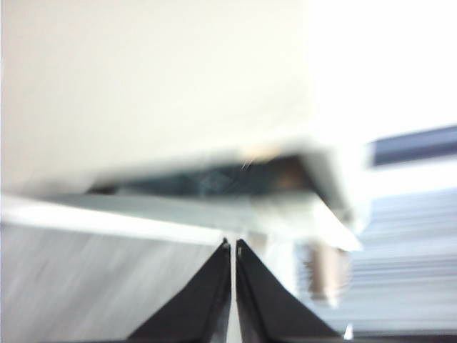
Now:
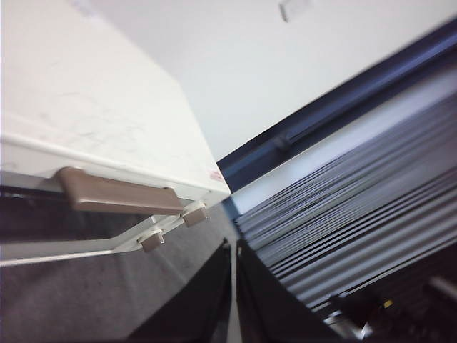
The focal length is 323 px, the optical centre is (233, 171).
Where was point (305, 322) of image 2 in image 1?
on the gripper
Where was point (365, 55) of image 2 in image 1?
out of view
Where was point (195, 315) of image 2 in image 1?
on the gripper
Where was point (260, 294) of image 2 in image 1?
on the gripper
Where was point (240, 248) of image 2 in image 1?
on the gripper
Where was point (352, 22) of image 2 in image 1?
out of view
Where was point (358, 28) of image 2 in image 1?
out of view
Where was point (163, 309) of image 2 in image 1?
on the gripper
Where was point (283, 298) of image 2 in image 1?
on the gripper
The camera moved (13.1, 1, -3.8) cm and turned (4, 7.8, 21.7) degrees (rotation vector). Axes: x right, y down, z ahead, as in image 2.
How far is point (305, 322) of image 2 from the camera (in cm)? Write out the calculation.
Match in image 1: it moves with the camera, so can't triangulate
Depth ≈ 7.0 cm
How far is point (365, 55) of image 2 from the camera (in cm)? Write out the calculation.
Match in image 1: out of view, so can't triangulate
Depth ≈ 138.1 cm
